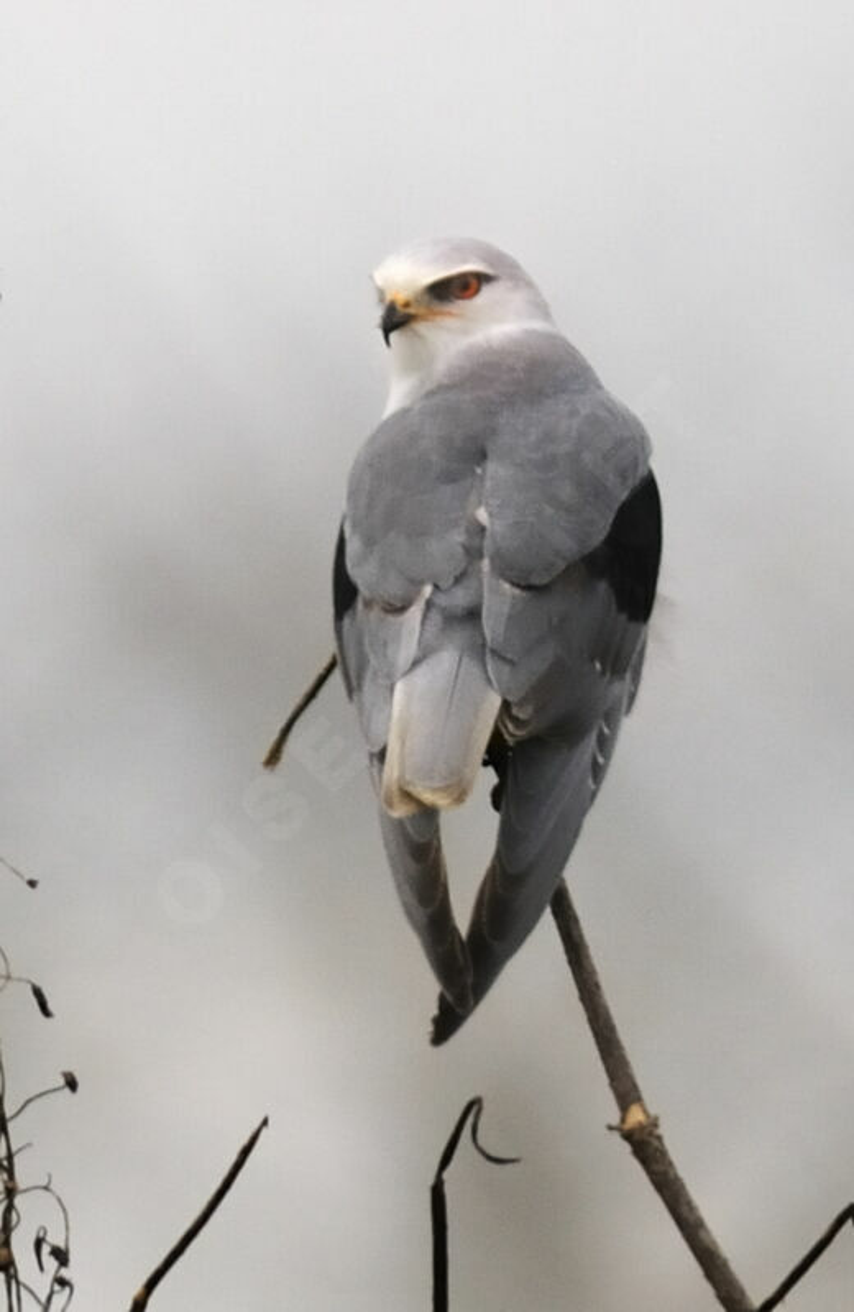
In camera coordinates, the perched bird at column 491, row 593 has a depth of 1061 millimeters.
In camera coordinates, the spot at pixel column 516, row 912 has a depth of 1020 millimeters.
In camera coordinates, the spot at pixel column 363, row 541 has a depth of 1104 millimeters.
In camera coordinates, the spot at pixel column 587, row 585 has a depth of 1094 millimeters.
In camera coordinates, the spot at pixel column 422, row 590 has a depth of 1069 millimeters.
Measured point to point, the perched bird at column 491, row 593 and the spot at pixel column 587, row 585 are 52 millimeters apart.
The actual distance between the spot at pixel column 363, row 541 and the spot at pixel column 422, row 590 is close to 48 millimeters.
